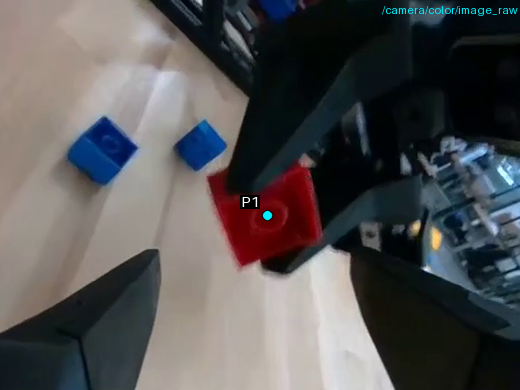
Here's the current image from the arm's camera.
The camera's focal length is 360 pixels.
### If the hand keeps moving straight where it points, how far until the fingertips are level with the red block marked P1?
1.5 cm.

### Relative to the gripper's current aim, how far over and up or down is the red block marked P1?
Right 0.6 cm; up 0.8 cm.

